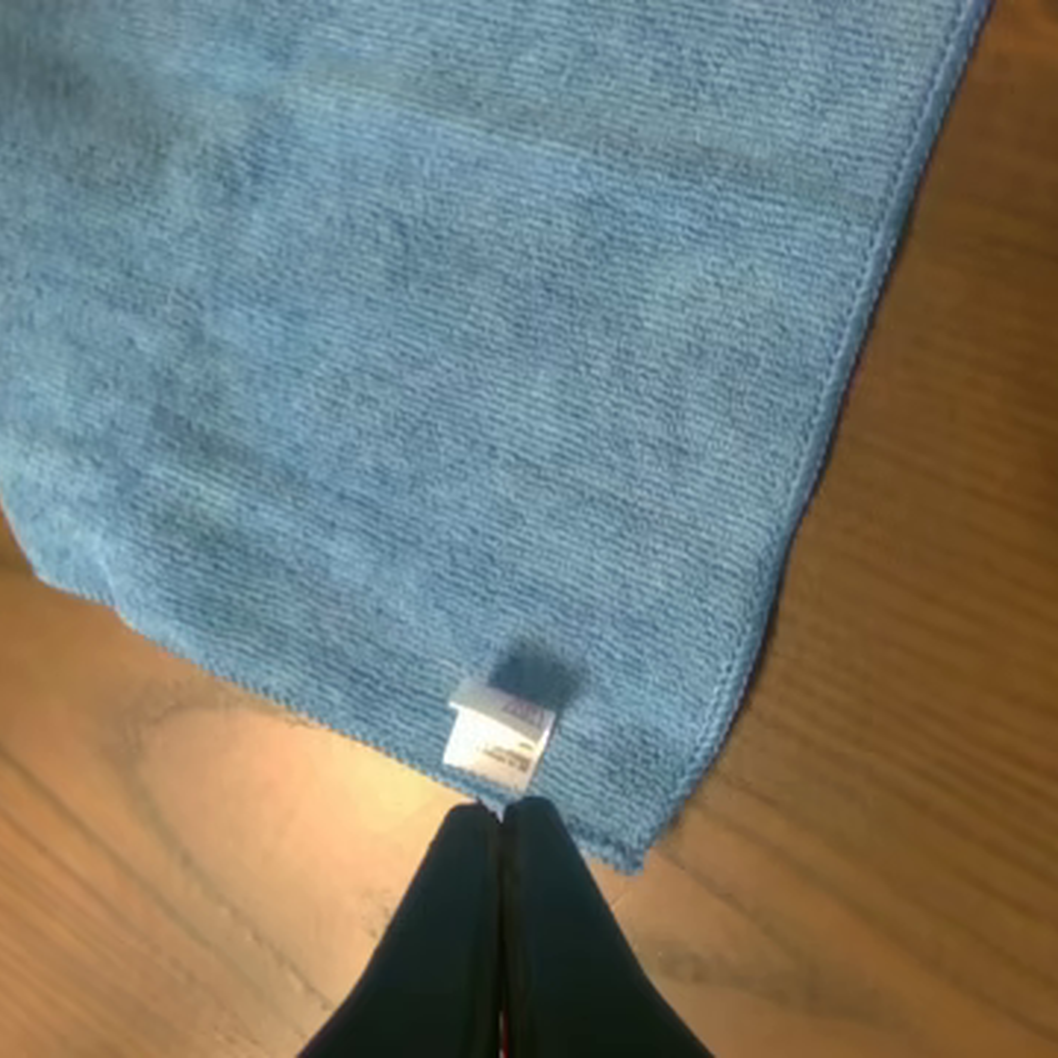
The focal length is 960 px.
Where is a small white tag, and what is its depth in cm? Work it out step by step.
Position in the image: (501, 733)
Opposite edges: (455, 721), (538, 752)
Size in pixels = sqrt((538 - 455)**2 + (752 - 721)**2) = 89 px
Actual size ~ 2.0 cm
Depth = focal length * actual size / size in pixels = 960 * 2.0 / 89 = 21.6 cm
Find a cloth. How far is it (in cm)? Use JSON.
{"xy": [409, 268], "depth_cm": 21.8}
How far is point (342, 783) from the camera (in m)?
0.234
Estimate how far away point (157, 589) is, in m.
0.245
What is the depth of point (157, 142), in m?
0.240
